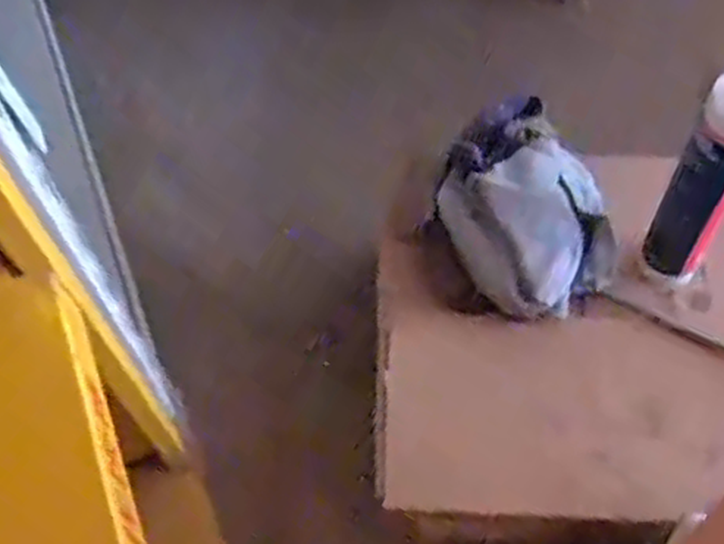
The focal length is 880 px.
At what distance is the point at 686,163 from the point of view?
716mm

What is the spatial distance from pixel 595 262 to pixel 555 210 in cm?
5.4

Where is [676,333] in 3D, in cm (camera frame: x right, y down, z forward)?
(25.9, 5.0, 72.6)

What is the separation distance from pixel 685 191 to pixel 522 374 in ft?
0.658

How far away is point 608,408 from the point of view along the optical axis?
0.730 metres

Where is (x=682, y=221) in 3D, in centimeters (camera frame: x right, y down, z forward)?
(26.7, -4.2, 73.4)

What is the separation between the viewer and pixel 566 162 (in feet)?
2.549

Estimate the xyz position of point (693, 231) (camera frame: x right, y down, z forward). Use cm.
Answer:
(27.7, -3.4, 73.6)

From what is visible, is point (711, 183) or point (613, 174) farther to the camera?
point (613, 174)

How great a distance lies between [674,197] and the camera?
0.727m

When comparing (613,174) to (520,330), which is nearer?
(520,330)

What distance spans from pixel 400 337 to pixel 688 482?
263 millimetres

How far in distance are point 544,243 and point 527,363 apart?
0.102m

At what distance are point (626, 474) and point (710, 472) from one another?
0.065 metres

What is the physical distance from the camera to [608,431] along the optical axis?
0.732m

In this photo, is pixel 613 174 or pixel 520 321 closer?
pixel 520 321

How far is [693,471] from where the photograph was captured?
0.718 m

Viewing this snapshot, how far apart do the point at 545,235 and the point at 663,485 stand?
0.746 feet

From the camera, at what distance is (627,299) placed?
2.496 feet

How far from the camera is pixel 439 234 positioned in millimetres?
741

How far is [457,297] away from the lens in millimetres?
743
